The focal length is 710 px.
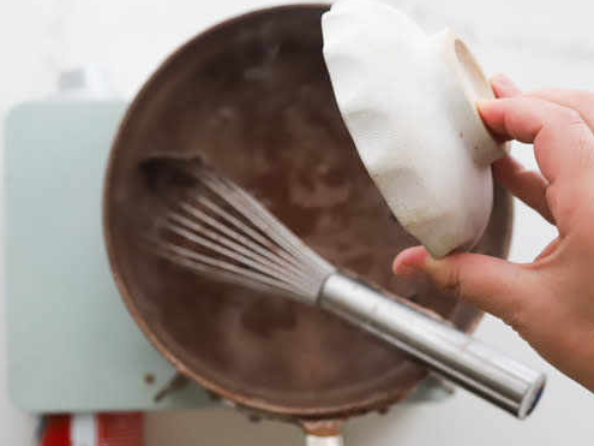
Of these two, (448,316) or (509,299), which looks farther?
(448,316)

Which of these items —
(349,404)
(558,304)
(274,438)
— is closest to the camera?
(558,304)

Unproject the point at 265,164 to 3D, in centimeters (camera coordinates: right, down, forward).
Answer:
(-3, -5, 58)

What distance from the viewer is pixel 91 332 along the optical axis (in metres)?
0.57

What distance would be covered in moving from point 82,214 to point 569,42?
1.53 ft

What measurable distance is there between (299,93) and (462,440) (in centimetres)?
34

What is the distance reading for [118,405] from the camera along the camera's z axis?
1.82 feet

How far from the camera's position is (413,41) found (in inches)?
14.4

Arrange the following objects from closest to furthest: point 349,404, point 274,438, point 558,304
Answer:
1. point 558,304
2. point 349,404
3. point 274,438

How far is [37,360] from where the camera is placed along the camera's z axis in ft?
1.85

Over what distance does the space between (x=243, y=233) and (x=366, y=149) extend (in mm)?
252

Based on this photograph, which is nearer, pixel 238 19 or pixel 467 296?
pixel 467 296

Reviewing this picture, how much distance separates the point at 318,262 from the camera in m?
0.51

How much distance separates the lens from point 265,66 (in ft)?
1.87

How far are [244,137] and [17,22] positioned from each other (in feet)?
0.84

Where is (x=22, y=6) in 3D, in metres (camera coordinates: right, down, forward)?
(-0.25, -0.20, 0.66)

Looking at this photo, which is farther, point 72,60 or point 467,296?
point 72,60

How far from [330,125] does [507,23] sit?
211 mm

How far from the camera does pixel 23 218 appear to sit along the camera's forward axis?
22.4 inches

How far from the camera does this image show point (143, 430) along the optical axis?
616 millimetres

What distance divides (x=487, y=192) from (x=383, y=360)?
7.6 inches

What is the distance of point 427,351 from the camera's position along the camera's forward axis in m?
0.45

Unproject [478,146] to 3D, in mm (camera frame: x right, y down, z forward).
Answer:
(96, -41, 373)
